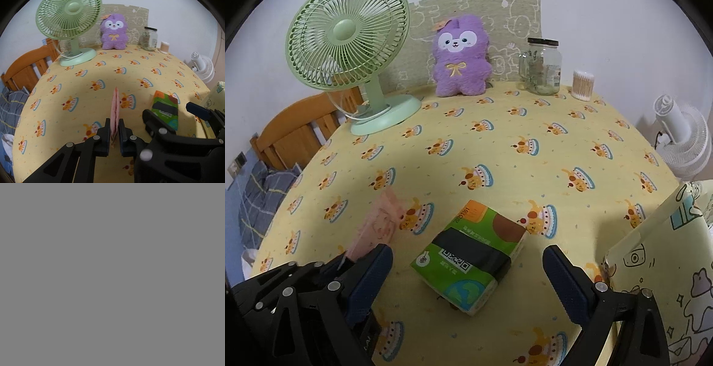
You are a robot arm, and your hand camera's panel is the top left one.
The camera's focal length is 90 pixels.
**distance the cotton-swab tub located at x=165, y=47 and the surface at x=51, y=132**
About 0.607m apart.

**what depth is the purple plush toy located at x=114, y=32 at**
The purple plush toy located at x=114, y=32 sits about 0.323m away.

**What depth would a depth sensor at the camera report for the cotton-swab tub located at x=165, y=47?**
It's roughly 0.376m from the lens.

**Where along the depth axis is the surface at x=101, y=142, counting from the camera?**
Maybe 0.069m.

**distance camera the surface at x=81, y=136**
Estimated at 0.121m.

**depth of the surface at x=81, y=33**
Estimated at 0.213m.

**the depth at the surface at x=131, y=63?**
0.277m, roughly.

